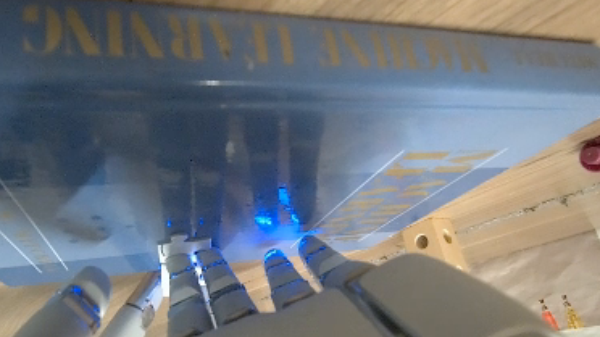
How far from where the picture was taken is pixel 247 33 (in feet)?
0.317

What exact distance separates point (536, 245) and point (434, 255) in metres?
0.328

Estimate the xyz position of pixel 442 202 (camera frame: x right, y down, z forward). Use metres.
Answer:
(0.072, 0.018, 0.206)

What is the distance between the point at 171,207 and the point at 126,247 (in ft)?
0.126

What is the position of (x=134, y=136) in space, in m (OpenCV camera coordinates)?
(-0.045, -0.008, 0.093)

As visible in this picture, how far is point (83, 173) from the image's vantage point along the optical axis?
99 millimetres

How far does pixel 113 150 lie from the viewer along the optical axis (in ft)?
0.311

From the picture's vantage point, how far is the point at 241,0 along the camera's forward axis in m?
0.098

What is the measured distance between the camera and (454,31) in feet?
0.428

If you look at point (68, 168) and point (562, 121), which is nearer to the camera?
point (68, 168)

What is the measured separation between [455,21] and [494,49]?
0.62 inches

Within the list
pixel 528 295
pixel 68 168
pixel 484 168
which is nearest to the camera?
pixel 68 168

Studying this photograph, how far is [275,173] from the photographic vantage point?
5.18 inches

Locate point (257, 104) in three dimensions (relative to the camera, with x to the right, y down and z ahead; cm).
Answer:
(-1.2, -1.5, 9.7)

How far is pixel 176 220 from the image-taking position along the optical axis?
0.444 feet

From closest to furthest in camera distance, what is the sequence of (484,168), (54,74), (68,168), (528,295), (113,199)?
(54,74) → (68,168) → (113,199) → (484,168) → (528,295)

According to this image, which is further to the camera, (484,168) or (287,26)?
(484,168)

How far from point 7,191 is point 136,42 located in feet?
0.197

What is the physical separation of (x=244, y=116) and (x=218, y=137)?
0.035 feet

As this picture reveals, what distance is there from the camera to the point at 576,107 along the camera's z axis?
149 millimetres

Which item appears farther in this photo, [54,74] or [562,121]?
[562,121]

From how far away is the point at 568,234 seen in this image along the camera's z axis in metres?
0.538
